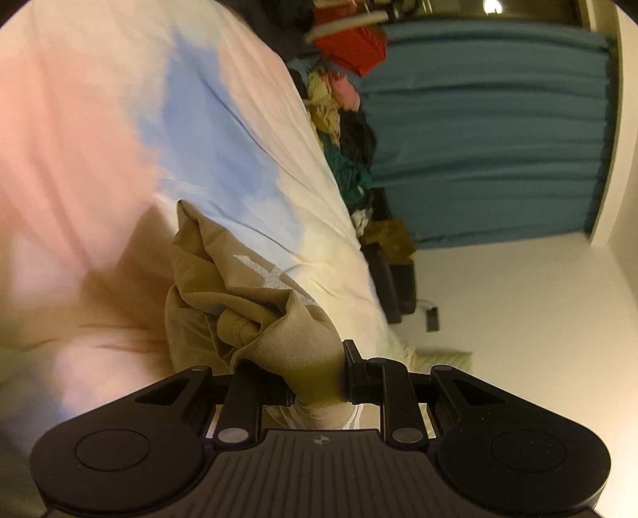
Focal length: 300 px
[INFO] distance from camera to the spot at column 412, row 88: 50 inches.
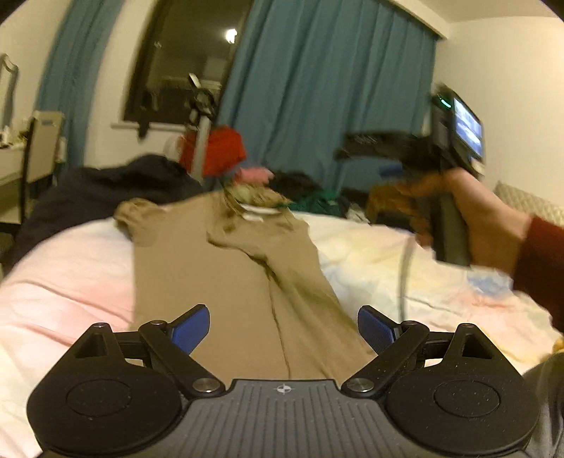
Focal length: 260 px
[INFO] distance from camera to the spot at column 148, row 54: 52 inches.
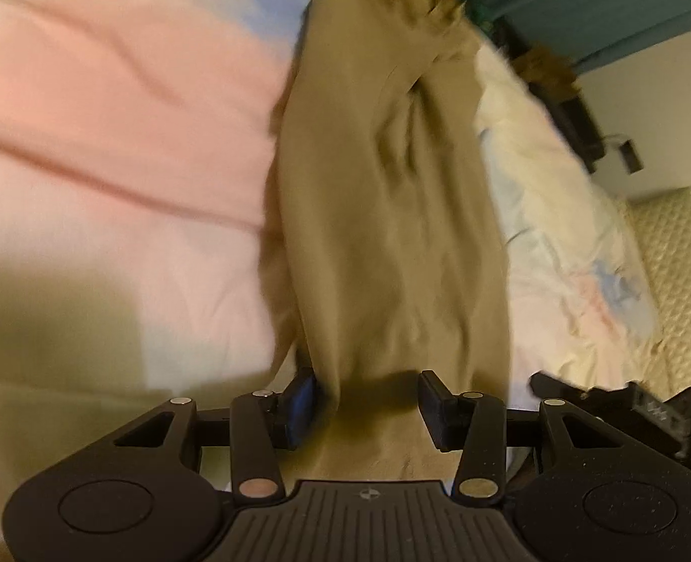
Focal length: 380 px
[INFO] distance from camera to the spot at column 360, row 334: 6 inches.
